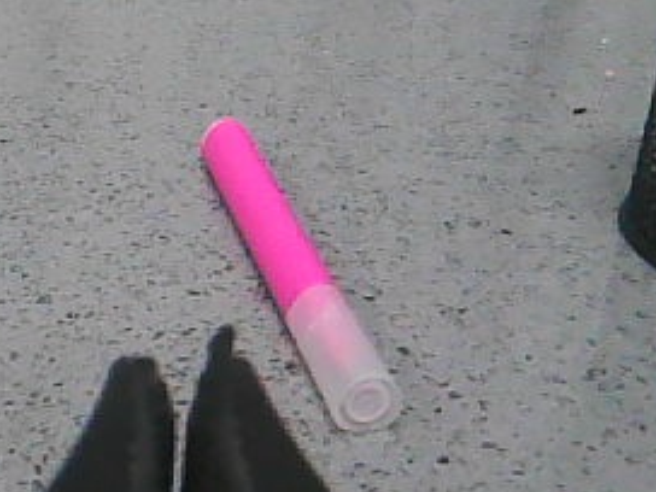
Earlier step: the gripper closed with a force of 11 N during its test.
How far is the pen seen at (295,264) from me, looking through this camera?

0.292 meters

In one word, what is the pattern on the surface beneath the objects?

Speckled

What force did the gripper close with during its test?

The gripper closed with a force of 11 N.

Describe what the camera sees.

A bright pink marker with a translucent whitish cap lies diagonally on a grey speckled surface. Two dark gripper fingertips reach in from the bottom left, and part of a black object shows at the right edge.

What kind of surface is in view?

It is a flat grey surface covered in small dark specks.

